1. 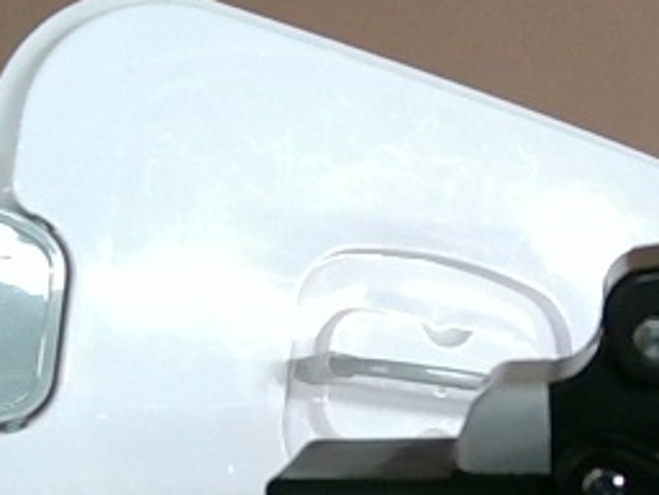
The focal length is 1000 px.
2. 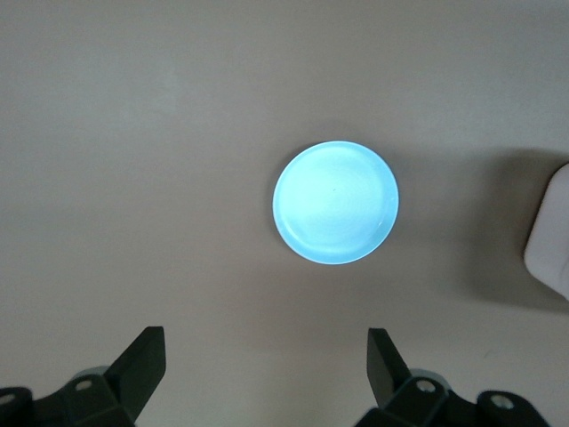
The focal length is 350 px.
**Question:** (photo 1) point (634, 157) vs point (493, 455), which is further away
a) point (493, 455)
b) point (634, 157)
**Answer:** b

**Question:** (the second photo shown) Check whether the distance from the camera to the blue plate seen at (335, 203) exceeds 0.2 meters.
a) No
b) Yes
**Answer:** b

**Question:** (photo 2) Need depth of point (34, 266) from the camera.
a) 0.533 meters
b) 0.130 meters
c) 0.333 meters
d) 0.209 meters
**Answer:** a

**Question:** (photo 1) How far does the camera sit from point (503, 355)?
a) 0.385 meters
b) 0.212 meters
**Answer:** a

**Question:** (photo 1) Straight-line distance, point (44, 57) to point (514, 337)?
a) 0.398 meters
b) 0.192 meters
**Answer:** b

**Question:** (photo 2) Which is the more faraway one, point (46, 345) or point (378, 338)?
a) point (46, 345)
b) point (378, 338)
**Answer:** a

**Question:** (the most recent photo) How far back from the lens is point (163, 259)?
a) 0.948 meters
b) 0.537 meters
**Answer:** b

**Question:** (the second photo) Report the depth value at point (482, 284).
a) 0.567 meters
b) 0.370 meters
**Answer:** a

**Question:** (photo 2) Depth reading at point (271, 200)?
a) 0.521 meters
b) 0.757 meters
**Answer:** a

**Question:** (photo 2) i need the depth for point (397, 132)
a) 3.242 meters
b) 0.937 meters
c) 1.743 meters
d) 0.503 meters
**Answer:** d

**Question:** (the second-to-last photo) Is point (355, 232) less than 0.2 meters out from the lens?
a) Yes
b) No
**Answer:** b

